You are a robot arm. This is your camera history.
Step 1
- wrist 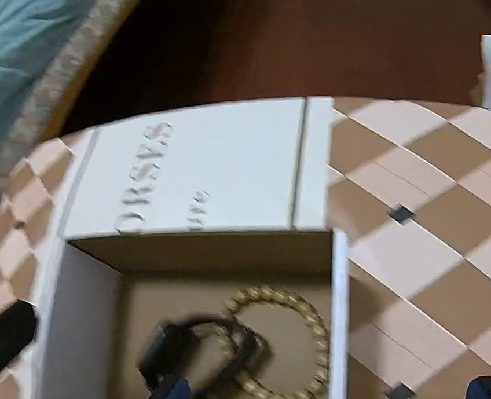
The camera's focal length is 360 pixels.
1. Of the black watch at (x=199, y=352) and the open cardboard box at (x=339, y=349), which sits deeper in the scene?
The black watch is further.
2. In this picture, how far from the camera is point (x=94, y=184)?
It's 0.329 m away.
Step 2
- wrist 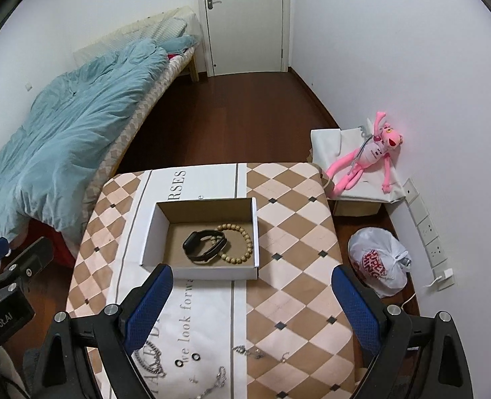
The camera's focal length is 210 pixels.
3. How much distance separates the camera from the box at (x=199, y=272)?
0.286 m.
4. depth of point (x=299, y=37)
Its depth is about 1.484 m.
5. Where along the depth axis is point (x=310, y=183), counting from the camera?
Point (x=310, y=183) sits about 0.439 m away.
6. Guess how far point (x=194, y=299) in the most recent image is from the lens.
That's 0.305 m.
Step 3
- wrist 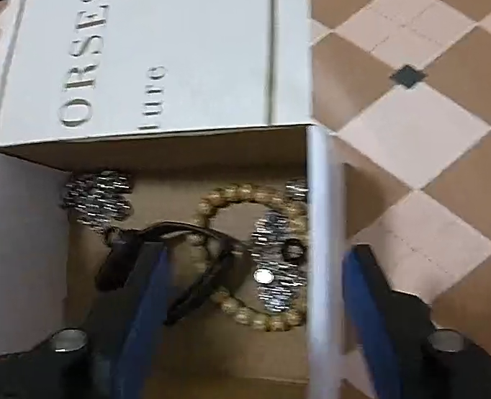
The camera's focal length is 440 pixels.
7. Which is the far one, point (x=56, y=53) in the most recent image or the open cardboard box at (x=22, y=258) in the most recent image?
That's point (x=56, y=53) in the most recent image.
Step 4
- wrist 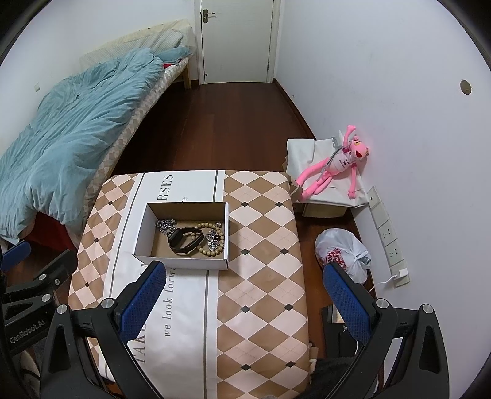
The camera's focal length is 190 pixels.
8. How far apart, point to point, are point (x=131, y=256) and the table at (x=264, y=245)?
That's roughly 0.302 m.
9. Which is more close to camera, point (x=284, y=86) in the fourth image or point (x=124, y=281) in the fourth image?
Looks like point (x=124, y=281) in the fourth image.
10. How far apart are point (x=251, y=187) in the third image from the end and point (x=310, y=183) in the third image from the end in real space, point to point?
0.130 m or so.
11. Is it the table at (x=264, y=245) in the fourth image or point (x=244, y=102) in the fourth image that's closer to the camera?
The table at (x=264, y=245) in the fourth image is closer.
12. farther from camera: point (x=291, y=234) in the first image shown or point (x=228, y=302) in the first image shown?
The farther one is point (x=228, y=302) in the first image shown.
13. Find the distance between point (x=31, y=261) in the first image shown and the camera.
Point (x=31, y=261) in the first image shown sits about 0.313 m away.
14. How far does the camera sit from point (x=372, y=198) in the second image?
It's roughly 0.702 m from the lens.
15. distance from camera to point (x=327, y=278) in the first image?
It's roughly 0.215 m from the lens.
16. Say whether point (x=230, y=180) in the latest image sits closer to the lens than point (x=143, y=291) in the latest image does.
no
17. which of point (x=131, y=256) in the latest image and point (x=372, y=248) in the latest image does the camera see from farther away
Probably point (x=372, y=248) in the latest image.
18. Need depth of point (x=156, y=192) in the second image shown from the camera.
0.448 m.
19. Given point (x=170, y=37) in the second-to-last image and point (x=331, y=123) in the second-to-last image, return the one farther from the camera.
Point (x=170, y=37) in the second-to-last image is deeper.
